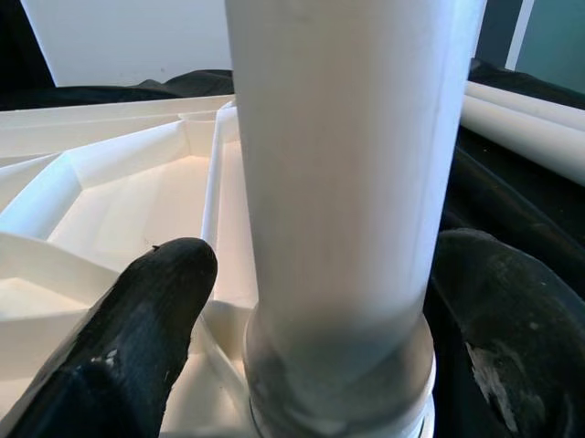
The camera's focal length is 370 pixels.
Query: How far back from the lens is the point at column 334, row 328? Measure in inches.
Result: 2.9 in
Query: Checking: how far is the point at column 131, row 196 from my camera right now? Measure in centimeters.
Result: 26.3 cm
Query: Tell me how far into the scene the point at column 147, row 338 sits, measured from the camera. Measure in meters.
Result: 0.064 m
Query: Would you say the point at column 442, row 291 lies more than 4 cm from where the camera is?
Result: yes
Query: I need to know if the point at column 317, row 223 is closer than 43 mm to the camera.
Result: no
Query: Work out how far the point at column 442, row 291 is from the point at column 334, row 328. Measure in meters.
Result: 0.028 m
